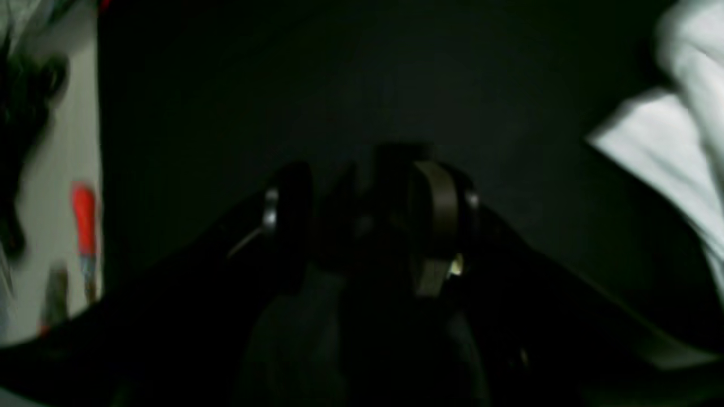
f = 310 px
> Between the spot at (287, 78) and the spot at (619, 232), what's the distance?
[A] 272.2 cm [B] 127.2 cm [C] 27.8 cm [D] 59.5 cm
C
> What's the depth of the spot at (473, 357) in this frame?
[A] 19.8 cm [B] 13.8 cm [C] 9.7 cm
A
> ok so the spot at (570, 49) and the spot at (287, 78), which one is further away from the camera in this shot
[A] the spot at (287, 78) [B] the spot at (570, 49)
A
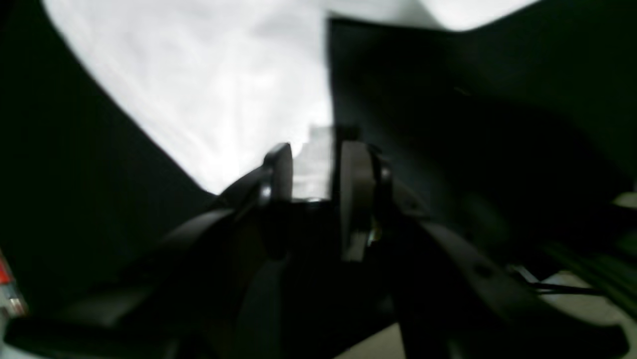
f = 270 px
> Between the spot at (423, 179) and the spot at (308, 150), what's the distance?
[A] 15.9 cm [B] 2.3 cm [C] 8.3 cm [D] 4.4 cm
C
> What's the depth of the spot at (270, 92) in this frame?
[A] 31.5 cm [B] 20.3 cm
B
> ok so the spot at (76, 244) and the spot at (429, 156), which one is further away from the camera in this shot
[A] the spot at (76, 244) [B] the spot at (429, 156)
A
